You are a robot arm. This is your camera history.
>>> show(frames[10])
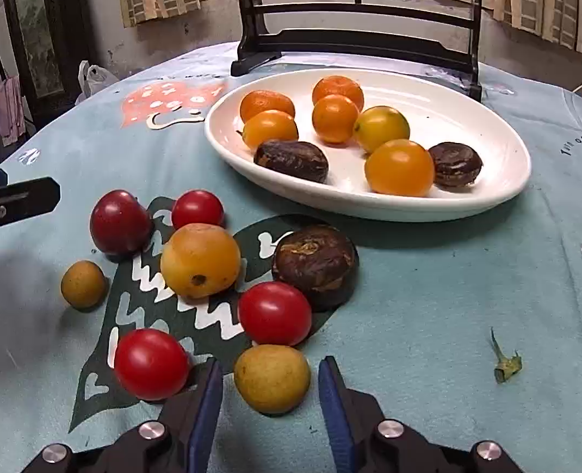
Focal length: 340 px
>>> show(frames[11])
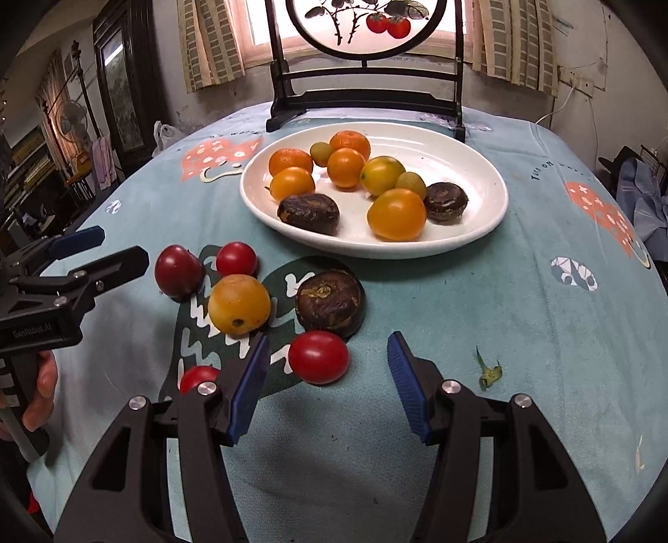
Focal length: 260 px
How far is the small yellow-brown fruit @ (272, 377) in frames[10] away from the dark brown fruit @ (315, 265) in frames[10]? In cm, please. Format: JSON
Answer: {"value_cm": 5.4}
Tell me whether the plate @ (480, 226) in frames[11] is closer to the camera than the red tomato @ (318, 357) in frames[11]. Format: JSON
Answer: {"value": false}
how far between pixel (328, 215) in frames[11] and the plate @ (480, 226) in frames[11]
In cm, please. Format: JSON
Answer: {"value_cm": 11.0}
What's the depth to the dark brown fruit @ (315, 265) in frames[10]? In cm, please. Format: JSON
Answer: {"value_cm": 14.4}
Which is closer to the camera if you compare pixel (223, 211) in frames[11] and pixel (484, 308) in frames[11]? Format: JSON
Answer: {"value": "pixel (484, 308) in frames[11]"}
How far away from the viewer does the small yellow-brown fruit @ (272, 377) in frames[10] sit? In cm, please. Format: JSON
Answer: {"value_cm": 10.7}
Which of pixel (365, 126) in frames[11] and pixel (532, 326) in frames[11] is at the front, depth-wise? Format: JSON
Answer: {"value": "pixel (532, 326) in frames[11]"}
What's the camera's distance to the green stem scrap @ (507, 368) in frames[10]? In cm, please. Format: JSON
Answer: {"value_cm": 11.4}
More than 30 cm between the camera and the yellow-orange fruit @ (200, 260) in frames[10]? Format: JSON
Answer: {"value": false}
